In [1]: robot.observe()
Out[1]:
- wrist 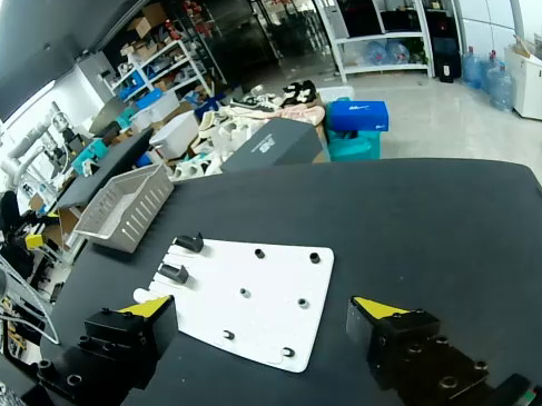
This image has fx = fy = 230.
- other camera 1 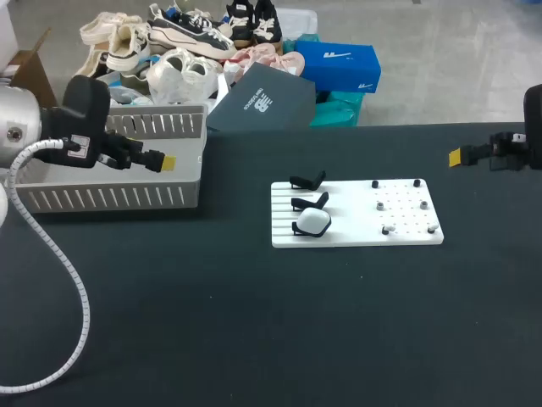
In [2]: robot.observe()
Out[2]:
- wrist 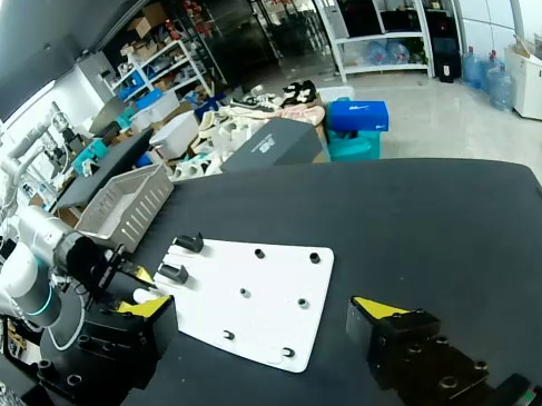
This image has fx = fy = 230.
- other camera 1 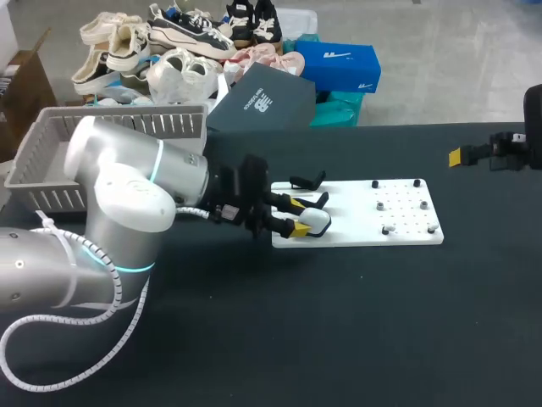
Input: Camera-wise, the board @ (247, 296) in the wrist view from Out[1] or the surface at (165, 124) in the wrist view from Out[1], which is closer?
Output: The board @ (247, 296) in the wrist view from Out[1].
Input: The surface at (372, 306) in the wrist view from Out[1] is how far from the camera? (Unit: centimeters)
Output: 9.3 cm.
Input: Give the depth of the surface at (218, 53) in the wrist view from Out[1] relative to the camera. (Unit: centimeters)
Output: 331.3 cm.
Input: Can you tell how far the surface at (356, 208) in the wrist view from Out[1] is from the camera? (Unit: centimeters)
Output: 32.9 cm.
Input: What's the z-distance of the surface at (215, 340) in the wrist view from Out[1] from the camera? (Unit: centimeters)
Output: 25.6 cm.
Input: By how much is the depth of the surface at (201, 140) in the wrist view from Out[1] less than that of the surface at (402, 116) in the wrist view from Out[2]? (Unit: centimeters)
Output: 48.5 cm.
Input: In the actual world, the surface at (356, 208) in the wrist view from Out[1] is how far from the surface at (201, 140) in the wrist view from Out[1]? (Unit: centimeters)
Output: 113.2 cm.
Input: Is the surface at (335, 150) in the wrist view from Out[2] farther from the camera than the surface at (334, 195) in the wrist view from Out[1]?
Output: Yes.
